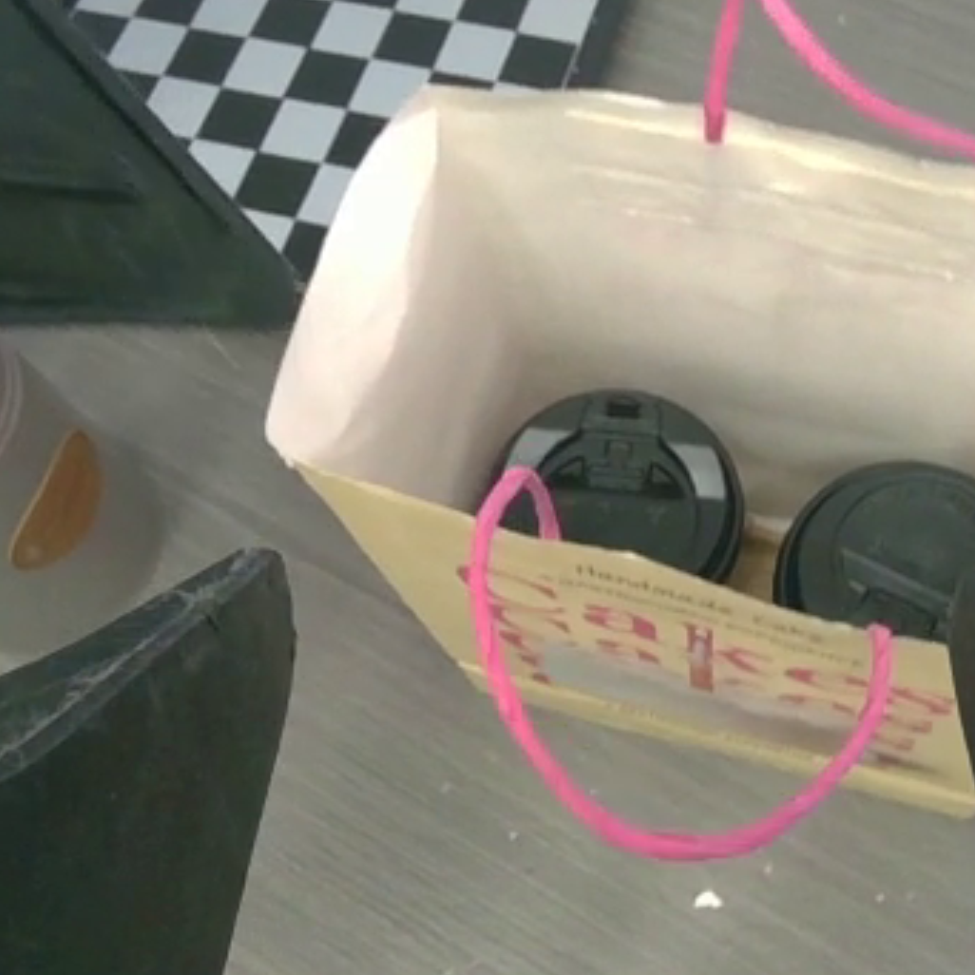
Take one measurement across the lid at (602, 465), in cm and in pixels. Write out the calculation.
Real span: about 8.2 cm
Edges: (513, 440), (743, 505)
Span in pixels = sqrt((743 - 513)^2 + (505 - 440)^2) = 239 px
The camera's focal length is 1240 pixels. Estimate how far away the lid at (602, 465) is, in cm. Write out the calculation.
Depth = focal length * real span / span in pixels = 1240 * 8.2 / 239 = 42.5 cm
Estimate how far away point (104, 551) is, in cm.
52.3
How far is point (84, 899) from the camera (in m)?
0.095
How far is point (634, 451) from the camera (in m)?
0.429
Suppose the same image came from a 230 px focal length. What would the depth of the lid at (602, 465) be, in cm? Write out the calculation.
Depth = focal length * real span / span in pixels = 230 * 8.2 / 239 = 7.9 cm
